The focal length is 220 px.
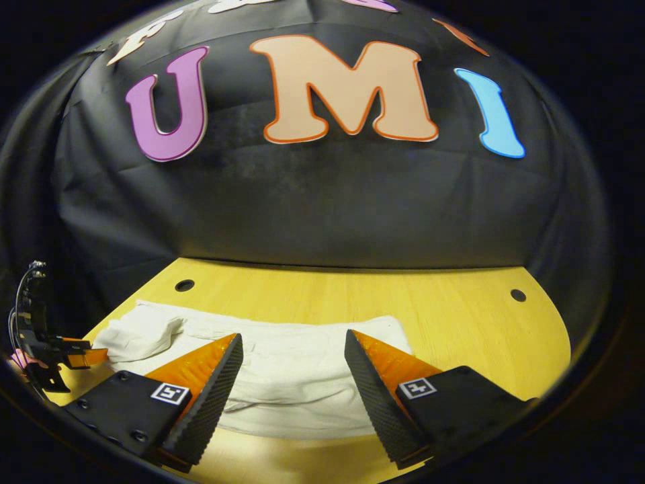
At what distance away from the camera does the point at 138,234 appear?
44.8 cm

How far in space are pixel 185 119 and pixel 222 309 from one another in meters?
0.451

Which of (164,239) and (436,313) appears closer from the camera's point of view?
(436,313)

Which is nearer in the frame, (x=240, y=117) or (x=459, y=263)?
(x=240, y=117)

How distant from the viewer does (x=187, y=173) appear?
1.273 ft

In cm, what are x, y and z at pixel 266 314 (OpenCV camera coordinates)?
(-10.2, 15.4, 37.3)

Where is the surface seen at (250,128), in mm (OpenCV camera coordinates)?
(-128, -251, 344)

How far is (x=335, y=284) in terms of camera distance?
468 millimetres

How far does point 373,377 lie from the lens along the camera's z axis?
0.092m

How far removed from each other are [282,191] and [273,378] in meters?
0.376

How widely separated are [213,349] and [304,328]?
0.236 metres

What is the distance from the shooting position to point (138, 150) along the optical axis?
1.088ft

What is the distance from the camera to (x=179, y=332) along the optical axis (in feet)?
0.933

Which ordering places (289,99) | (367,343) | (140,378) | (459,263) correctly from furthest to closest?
(459,263) > (289,99) > (367,343) > (140,378)

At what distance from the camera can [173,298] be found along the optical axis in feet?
1.257

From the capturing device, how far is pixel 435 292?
16.57 inches

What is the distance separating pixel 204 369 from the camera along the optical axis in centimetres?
8.9

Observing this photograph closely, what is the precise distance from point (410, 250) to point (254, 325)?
0.367 m

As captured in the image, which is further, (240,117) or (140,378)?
(240,117)

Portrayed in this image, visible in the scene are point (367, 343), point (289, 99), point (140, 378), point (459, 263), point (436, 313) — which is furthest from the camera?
point (459, 263)

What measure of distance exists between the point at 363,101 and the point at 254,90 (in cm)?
20.5

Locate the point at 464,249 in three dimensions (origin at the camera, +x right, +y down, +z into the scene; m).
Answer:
(0.347, 0.018, 0.439)

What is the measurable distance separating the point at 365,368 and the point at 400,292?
0.356 meters
